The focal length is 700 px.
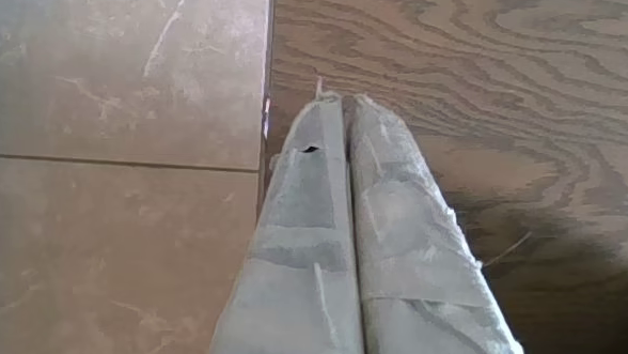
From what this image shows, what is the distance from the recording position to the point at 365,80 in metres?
0.592

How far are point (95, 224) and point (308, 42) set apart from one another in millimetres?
244

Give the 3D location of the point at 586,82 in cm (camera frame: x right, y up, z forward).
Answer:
(23.3, 8.1, 59.5)

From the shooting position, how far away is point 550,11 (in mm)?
589

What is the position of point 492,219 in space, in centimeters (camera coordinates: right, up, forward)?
(15.5, -3.7, 60.5)

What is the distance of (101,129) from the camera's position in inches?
23.10

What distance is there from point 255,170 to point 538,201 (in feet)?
0.810

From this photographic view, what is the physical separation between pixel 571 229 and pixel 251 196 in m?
0.280

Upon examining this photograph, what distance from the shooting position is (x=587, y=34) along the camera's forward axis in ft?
1.939

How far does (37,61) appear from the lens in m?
0.581

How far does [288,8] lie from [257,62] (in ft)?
0.177

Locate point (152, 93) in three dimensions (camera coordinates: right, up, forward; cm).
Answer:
(-14.1, 7.3, 58.6)

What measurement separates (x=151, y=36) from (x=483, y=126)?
297mm

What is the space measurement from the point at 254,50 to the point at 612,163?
0.323 metres

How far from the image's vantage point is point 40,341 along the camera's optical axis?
60.0 cm

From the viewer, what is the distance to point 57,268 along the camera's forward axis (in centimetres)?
59.4

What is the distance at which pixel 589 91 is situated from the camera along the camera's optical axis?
1.954 feet

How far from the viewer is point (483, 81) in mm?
594
